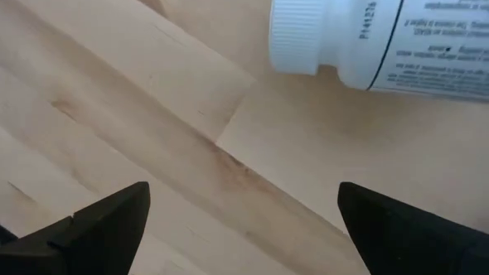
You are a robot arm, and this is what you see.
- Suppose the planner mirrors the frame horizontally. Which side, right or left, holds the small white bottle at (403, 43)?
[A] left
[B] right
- [A] left
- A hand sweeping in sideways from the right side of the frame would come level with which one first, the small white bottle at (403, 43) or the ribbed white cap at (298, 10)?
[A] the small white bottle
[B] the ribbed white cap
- [A] the small white bottle
